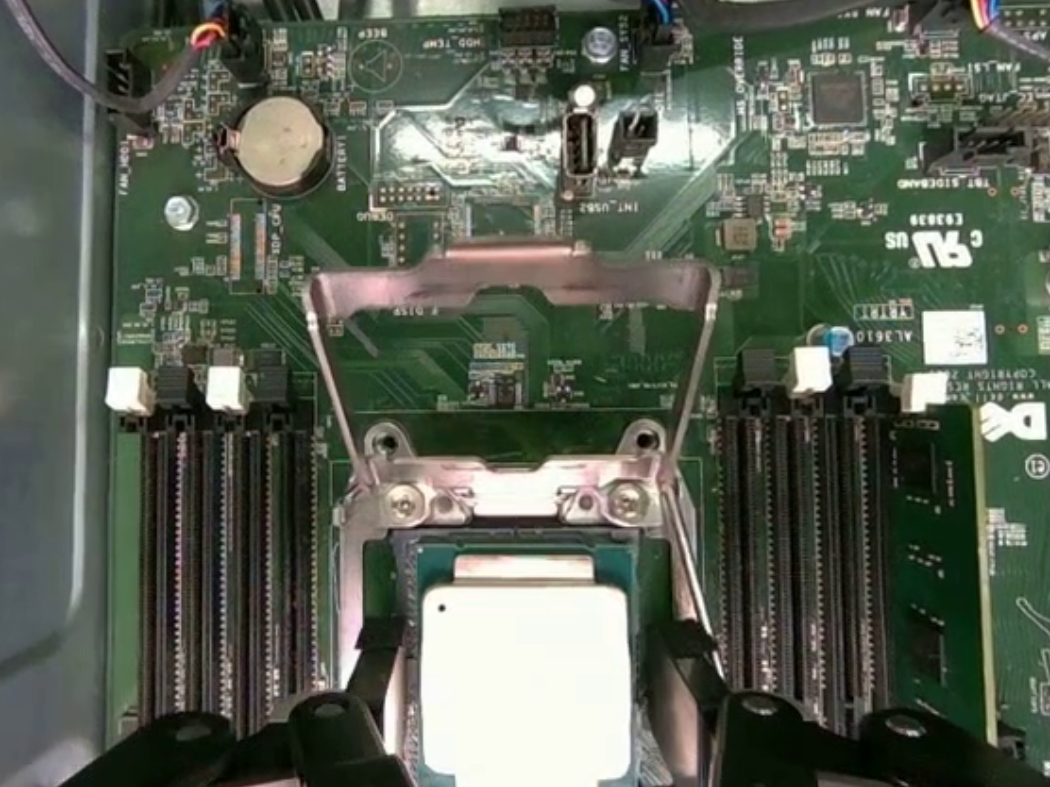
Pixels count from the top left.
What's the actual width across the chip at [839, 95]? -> 1.2 cm
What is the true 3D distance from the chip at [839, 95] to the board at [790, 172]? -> 2.1 cm
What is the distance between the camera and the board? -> 16.3 cm
